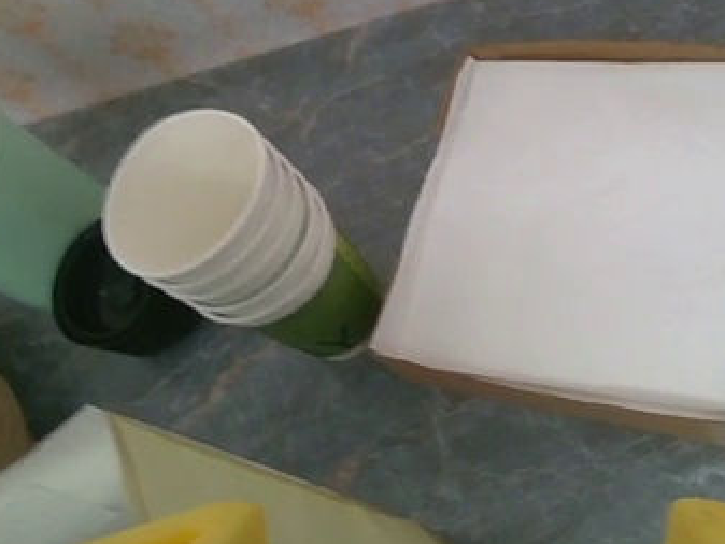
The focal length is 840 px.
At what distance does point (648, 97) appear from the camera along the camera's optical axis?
46.1cm

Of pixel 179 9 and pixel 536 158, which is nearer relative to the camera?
pixel 536 158

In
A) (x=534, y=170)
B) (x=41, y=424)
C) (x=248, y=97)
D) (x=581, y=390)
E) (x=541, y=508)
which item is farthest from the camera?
(x=248, y=97)

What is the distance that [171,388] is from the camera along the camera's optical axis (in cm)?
58.6

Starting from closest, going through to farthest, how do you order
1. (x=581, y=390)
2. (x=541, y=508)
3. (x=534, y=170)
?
(x=581, y=390) → (x=541, y=508) → (x=534, y=170)

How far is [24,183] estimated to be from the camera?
566 mm

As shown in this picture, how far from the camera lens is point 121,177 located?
16.79 inches

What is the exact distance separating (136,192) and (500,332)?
197 mm

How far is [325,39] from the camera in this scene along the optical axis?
66.0 centimetres

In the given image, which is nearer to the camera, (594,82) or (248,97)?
(594,82)

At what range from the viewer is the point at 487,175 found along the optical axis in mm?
488

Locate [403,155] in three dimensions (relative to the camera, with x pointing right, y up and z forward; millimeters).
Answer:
(29, 81, 580)

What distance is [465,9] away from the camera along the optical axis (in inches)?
24.03

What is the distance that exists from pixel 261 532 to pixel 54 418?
22.23 inches

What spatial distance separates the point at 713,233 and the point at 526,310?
0.346 feet

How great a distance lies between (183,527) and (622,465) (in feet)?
1.27

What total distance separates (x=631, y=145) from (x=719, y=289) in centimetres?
9.9

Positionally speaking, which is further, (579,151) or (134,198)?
(579,151)

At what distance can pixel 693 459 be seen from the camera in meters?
0.42

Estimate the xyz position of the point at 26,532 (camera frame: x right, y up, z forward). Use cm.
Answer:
(-9.5, -7.4, 25.9)

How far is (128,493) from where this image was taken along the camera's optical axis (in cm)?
23.6

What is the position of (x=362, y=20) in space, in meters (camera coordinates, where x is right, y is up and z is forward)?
(0.001, 0.197, 0.652)

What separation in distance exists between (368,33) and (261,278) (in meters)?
0.30
